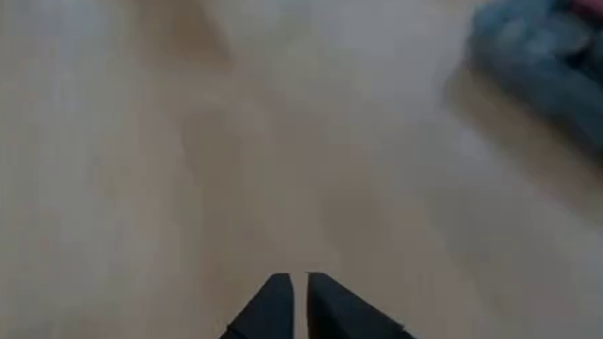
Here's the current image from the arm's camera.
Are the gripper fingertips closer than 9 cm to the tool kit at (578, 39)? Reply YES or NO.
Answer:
NO
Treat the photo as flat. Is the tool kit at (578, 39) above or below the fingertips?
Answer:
above
